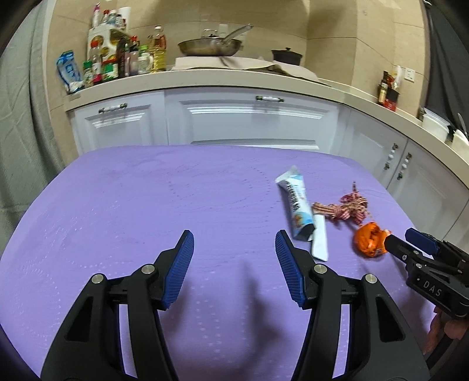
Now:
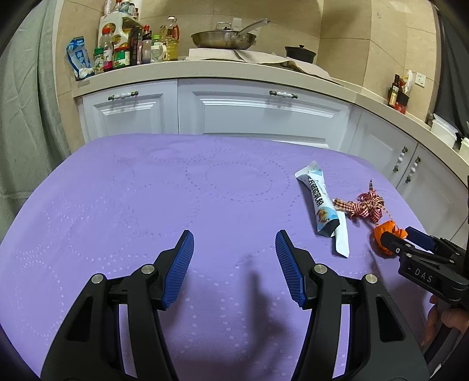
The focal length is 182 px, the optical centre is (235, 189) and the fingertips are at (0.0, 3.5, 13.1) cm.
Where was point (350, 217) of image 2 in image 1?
[331, 220]
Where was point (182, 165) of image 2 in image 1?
[166, 176]
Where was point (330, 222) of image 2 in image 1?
[305, 227]
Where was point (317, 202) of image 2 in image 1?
[293, 207]
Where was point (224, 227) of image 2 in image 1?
[203, 235]
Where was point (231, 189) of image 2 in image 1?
[211, 198]
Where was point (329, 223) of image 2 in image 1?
[304, 227]
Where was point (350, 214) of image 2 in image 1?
[331, 216]
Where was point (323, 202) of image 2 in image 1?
[299, 207]
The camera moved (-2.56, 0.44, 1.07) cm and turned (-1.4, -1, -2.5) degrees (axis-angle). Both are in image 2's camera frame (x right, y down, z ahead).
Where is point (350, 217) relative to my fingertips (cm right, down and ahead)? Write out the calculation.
Match in image 1: (331, 220)
Lens distortion: too large to triangulate
Estimated depth ≈ 22.5 cm
Right of the camera ≈ 16.7 cm
Down from the camera ≈ 4.1 cm
From the fingertips = (right, down, depth) - fingertips = (16.7, 4.1, 22.5) - (0.0, 3.5, 13.1) = (16.7, 0.6, 9.4) cm
Would the fingertips close on that exact spot? no
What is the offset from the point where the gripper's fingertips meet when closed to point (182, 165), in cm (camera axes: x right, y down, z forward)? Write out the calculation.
Match in image 1: (166, 176)
Lens distortion: too large to triangulate
Estimated depth ≈ 29.1 cm
Right of the camera ≈ -8.9 cm
Down from the camera ≈ -4.1 cm
From the fingertips = (right, down, depth) - fingertips = (-8.9, -4.1, 29.1) - (0.0, 3.5, 13.1) = (-8.9, -7.6, 16.0) cm
Would the fingertips close on that exact spot? no
